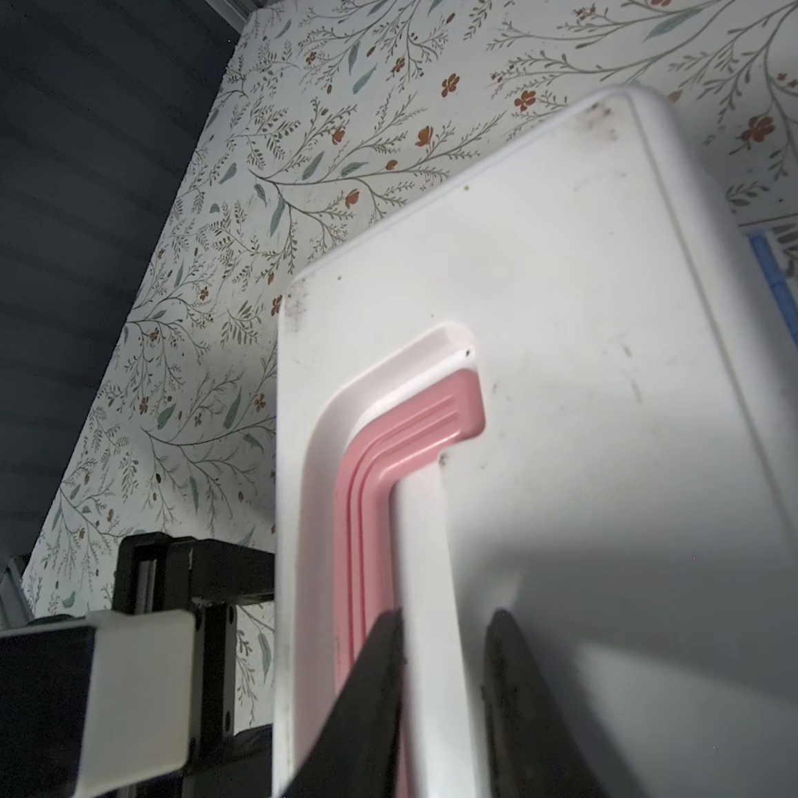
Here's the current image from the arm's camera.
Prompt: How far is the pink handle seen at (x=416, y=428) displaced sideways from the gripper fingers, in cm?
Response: 0.6 centimetres to the left

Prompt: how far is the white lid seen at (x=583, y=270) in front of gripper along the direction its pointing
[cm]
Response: Roughly 4.2 centimetres

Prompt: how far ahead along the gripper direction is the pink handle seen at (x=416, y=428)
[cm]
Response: Roughly 4.3 centimetres

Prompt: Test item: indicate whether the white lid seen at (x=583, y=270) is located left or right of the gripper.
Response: Right

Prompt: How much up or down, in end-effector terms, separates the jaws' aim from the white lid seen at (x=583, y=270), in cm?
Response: 5.9 centimetres up

